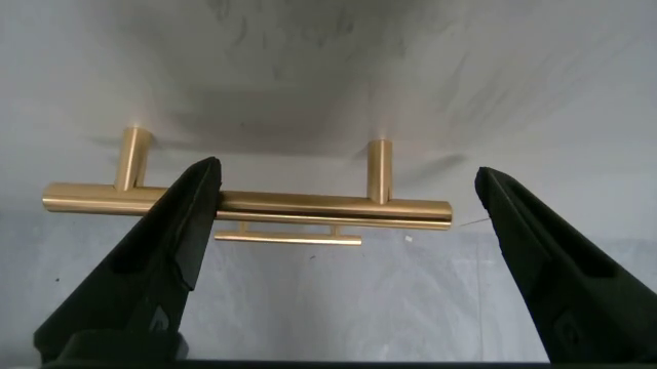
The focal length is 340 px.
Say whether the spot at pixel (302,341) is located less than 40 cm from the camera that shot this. nope
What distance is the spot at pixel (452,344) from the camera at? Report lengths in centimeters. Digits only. 51
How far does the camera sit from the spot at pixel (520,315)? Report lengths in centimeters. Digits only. 52
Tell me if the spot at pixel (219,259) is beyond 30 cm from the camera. yep
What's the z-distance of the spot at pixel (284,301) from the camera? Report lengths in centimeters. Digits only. 52
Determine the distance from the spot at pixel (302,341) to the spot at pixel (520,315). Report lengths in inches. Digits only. 13
